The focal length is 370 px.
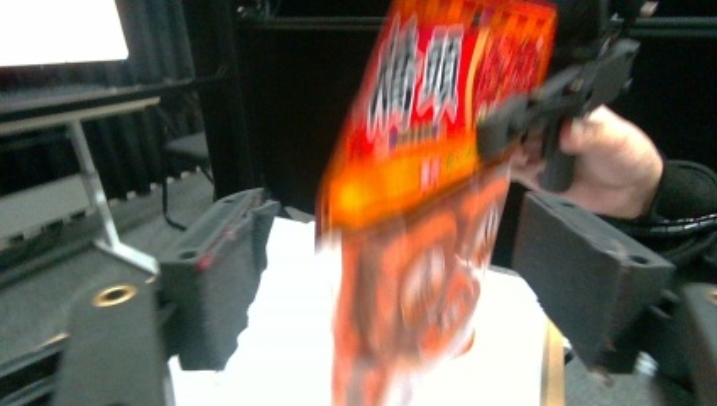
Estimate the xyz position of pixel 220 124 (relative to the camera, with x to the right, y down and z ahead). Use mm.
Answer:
(-561, -322, 1489)

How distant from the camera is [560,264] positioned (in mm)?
82

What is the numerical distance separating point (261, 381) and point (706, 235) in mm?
426

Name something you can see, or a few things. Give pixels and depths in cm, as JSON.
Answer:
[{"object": "bright screen", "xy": [60, 29], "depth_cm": 131.3}]

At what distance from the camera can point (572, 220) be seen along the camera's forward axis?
0.266 feet

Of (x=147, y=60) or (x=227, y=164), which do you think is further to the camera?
(x=147, y=60)

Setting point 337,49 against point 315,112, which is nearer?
point 337,49

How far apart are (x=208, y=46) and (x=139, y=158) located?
122.9cm

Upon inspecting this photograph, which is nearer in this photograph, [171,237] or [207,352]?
[207,352]

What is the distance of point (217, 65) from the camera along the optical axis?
4.658ft

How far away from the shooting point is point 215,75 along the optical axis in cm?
140.5

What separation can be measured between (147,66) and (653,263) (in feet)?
8.537

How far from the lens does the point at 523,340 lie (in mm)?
451

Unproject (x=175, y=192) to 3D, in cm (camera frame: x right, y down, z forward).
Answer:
(-117.9, -7.4, 234.9)

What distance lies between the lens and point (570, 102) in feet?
0.657

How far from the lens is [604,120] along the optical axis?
0.231m

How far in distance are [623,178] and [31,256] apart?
7.434ft

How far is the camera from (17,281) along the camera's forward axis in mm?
1549
